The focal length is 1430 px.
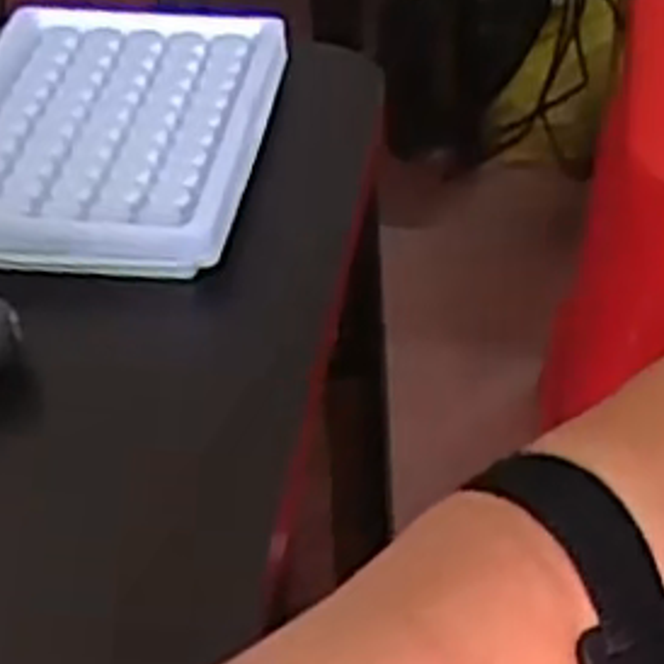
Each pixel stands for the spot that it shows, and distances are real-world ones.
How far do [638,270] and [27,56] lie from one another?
2.233 feet

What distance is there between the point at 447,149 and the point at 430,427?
39.4 centimetres

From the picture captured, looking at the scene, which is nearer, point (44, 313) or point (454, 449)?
point (44, 313)

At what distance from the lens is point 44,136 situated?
486 millimetres

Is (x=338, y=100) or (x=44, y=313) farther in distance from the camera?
(x=338, y=100)

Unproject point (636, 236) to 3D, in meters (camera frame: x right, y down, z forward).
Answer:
(0.232, -0.073, 1.077)

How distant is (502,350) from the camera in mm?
1676

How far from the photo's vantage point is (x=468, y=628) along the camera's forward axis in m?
0.290

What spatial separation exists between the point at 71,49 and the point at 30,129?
0.171 ft

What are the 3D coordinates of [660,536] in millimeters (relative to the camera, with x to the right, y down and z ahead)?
(76, 47, 323)

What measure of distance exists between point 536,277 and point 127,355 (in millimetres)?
1273

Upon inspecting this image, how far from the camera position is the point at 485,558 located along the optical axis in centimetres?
30.5

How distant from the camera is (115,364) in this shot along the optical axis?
451 millimetres

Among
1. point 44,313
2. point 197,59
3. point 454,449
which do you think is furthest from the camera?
point 454,449

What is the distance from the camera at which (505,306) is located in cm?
168.8

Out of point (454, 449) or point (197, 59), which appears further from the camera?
point (454, 449)

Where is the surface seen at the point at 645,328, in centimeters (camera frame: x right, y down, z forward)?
(25.7, -0.3, 115.3)

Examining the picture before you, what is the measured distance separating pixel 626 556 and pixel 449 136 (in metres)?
1.535

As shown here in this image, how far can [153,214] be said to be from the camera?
1.484 ft

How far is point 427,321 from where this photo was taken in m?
1.667

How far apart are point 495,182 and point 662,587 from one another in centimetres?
141.7

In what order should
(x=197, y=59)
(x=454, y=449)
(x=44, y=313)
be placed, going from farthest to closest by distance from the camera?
(x=454, y=449), (x=197, y=59), (x=44, y=313)

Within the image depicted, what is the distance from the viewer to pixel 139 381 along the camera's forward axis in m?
0.455
